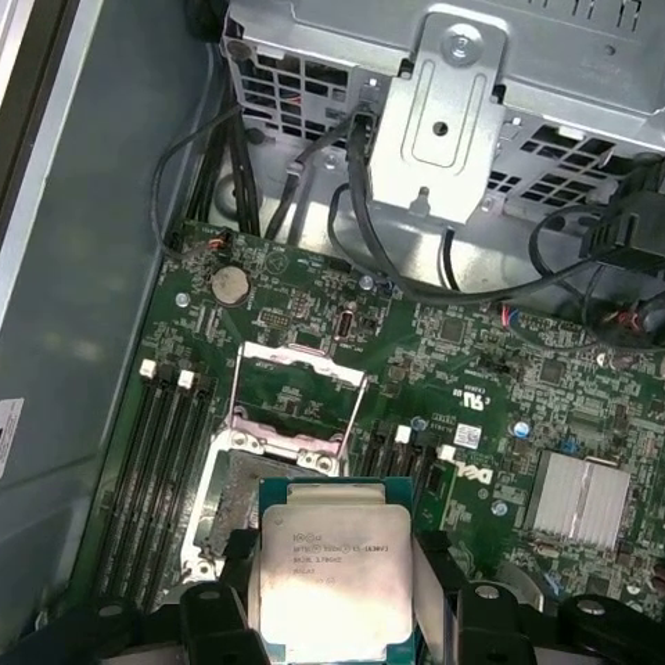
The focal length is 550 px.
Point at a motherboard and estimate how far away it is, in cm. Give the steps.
Position in the image: (541, 456)
Edge pixels: (119, 406), (663, 550)
Apparent span = √((663 − 119)² + (550 − 406)²) = 563 px
True span ≈ 30.2 cm
Depth = focal length × true span ÷ apparent span = 550 × 30.2 ÷ 563 = 29.5 cm
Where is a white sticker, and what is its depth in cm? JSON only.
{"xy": [6, 421], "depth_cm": 18.5}
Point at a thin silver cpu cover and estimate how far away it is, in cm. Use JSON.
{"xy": [334, 561], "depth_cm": 15.4}
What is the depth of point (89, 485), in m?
0.29
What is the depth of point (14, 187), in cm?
15.3
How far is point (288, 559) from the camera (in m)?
0.15
